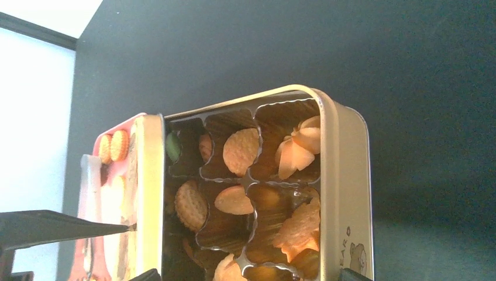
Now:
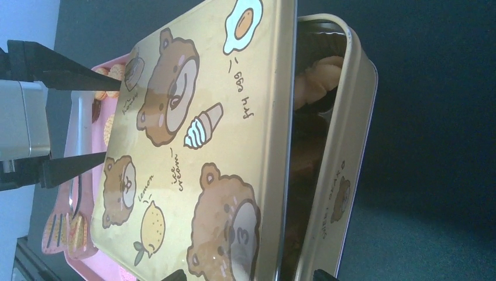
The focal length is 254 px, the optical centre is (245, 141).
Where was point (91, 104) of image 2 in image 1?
[99, 169]
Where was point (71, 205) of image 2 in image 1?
[85, 269]
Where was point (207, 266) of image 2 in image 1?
out of view
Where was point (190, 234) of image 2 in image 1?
out of view
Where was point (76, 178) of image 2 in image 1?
[89, 241]
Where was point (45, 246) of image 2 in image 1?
out of view
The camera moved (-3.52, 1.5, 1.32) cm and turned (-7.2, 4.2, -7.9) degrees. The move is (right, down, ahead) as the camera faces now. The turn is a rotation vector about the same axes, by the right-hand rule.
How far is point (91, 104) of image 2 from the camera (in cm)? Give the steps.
Match in image 1: (99, 169)
Lens distortion: small
Without the rotation = (99, 169) rotated by (7.2, -4.2, 7.9) degrees = (73, 115)
Disparity in x = 73 − 91 = -18 px
Pixels from centre = 73 − 245 = -172 px
Depth = (focal length × move right − pixels from centre × move ahead) ÷ disparity = (254 × (-3.52) − (-172) × 1.32) ÷ (-18) = (-894.08 − (-227.04)) ÷ (-18) = -667.04 ÷ (-18) = 37.1 cm
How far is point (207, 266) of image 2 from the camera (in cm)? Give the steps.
Match in image 1: out of view, so can't triangulate
Estimated depth ≈ 11.8 cm
